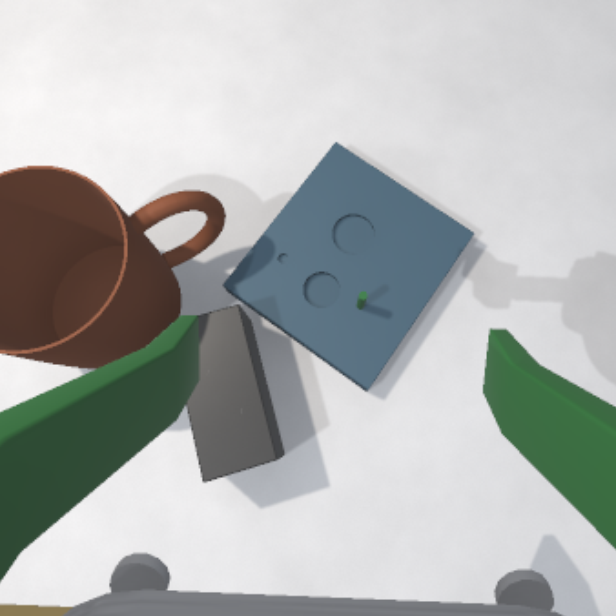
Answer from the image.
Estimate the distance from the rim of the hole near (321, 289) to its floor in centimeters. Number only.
0.5

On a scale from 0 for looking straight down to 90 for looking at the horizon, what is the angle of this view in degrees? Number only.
11

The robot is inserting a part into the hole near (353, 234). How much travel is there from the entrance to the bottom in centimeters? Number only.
0.4

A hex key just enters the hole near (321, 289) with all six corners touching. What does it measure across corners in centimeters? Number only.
2.1

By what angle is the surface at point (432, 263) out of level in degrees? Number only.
0

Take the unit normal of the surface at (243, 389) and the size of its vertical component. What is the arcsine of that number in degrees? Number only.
90

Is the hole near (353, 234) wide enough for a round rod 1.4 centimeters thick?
Yep.

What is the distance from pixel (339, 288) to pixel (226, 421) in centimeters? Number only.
10.0

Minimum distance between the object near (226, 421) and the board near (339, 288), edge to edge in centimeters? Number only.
0.6

